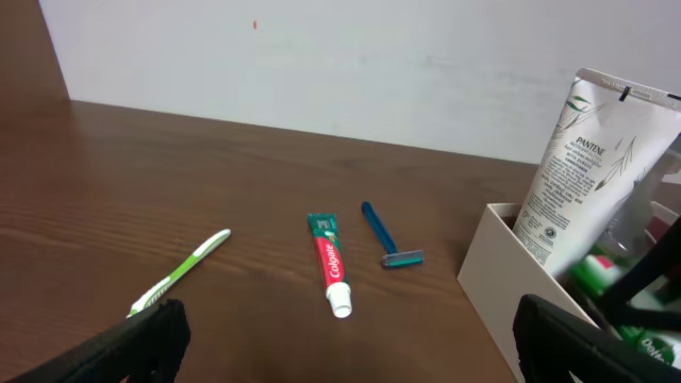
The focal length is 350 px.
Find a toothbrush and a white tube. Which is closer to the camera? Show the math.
Toothbrush: pixel (218, 238), depth: about 35.1 cm
White tube: pixel (613, 133), depth: about 21.1 cm
Depths: 21.1 < 35.1
Answer: white tube
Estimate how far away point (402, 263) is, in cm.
34.7
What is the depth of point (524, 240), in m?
0.268
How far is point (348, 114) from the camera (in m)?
0.599
